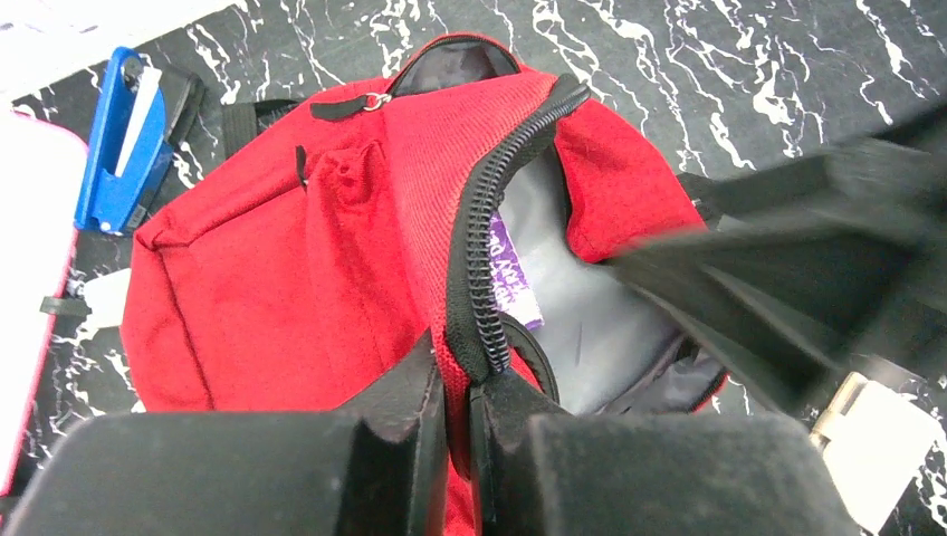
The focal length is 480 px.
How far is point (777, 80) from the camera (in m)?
0.427
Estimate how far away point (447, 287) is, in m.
0.105
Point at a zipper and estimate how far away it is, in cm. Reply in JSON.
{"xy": [478, 222], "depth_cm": 10.6}
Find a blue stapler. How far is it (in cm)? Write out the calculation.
Position in the image: (149, 101)
Edges: (104, 231), (158, 69)
Apparent size = sqrt((158 - 104)**2 + (231 - 69)**2) = 171 px
Real size ~ 13.7 cm
Depth = focal length * real size / apparent size = 480 * 13.7 / 171 = 38.5 cm
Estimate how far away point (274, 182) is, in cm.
31.7
